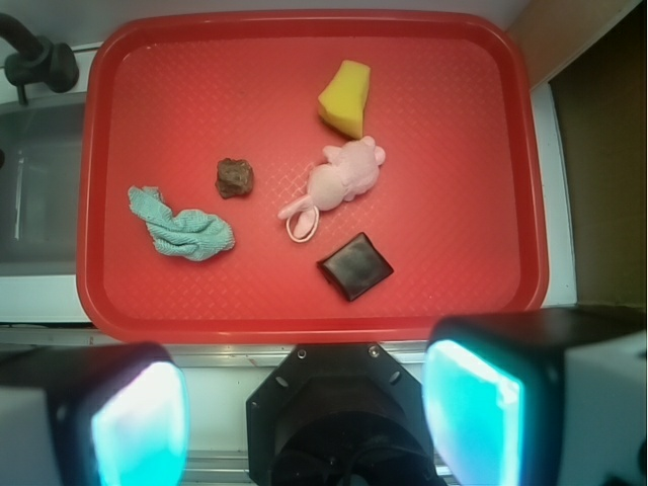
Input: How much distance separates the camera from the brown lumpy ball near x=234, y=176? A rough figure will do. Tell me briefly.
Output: Estimated at 268 mm.
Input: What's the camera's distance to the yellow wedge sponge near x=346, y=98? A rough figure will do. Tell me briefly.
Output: It's about 269 mm away.
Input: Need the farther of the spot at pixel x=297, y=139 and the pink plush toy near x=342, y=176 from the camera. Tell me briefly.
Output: I think the spot at pixel x=297, y=139.
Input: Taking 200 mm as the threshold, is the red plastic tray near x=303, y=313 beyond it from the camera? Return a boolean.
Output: True
